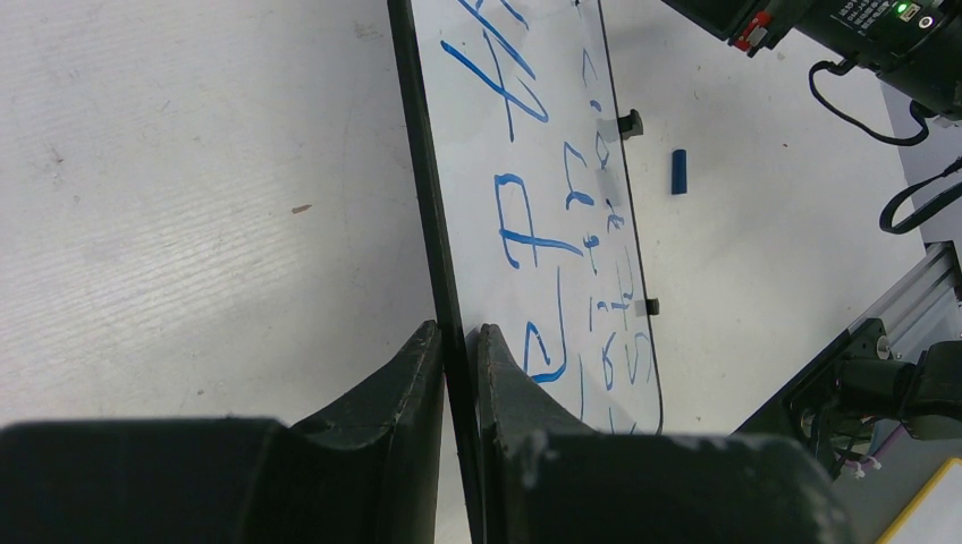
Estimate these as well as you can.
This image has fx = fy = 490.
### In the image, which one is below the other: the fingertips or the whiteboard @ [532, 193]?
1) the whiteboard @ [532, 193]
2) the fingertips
2

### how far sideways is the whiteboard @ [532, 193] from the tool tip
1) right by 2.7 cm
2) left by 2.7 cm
1

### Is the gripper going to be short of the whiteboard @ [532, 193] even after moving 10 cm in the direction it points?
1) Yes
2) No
2

